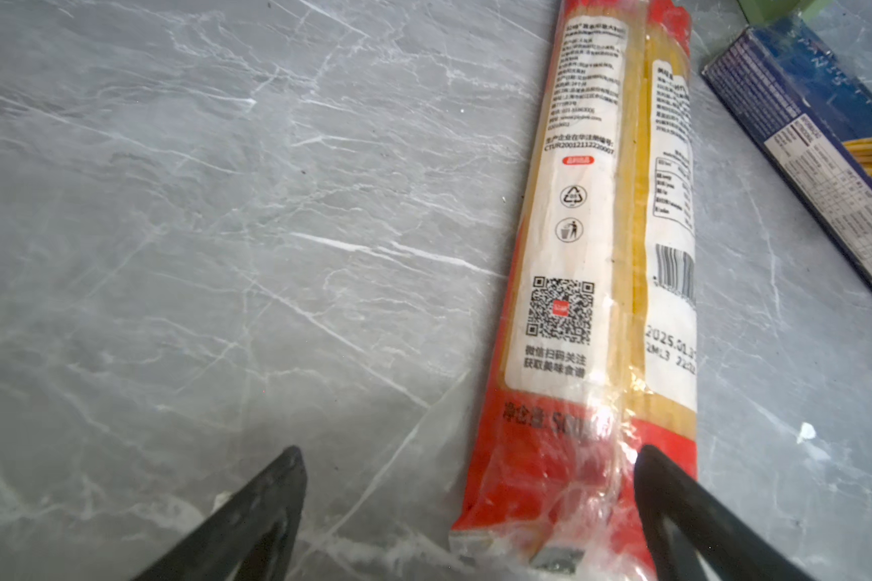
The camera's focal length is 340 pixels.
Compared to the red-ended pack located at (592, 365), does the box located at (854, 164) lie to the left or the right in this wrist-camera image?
Right

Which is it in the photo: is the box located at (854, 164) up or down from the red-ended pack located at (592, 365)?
Up

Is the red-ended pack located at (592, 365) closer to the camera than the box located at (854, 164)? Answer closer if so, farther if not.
Closer

